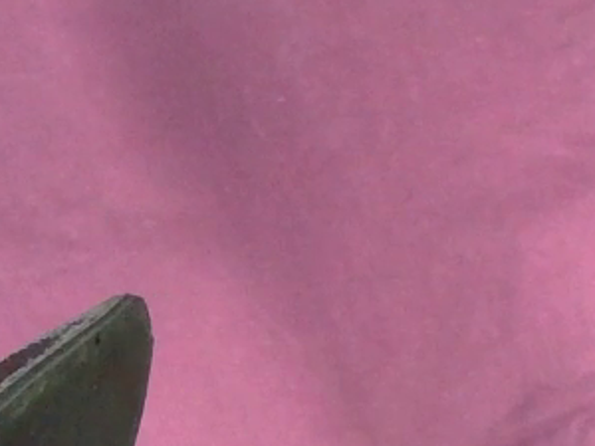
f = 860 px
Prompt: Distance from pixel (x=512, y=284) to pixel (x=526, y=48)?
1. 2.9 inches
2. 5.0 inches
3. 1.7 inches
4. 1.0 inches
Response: 1.

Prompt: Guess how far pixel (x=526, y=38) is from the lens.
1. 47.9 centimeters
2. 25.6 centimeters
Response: 2.

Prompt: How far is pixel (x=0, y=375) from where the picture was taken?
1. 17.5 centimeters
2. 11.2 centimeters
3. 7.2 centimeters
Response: 2.

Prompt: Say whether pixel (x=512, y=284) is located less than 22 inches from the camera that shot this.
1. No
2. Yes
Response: 2.

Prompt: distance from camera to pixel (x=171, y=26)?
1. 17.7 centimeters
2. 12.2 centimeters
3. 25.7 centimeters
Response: 3.

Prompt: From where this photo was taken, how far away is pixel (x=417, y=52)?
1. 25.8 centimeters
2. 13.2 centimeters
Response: 1.

